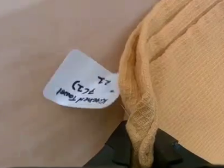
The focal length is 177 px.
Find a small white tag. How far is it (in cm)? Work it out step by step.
Position in the image: (82, 87)
Edge pixels: (56, 70), (111, 104)
Size in pixels = √((111 − 56)² + (104 − 70)²) = 65 px
Real size ≈ 4.0 cm
Distance = focal length × real size ÷ size in pixels = 177 × 4.0 ÷ 65 = 10.9 cm
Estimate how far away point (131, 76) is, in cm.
10.7
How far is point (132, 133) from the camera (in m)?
0.084
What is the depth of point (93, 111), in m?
0.119
